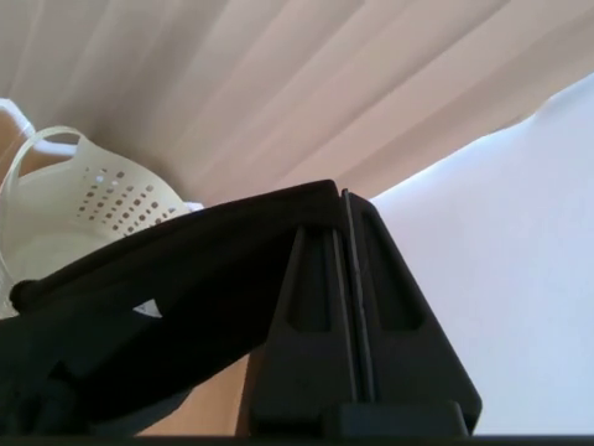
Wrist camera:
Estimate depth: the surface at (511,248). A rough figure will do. About 29 inches
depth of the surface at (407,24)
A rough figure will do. About 30 inches
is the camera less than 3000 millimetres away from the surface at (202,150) Yep
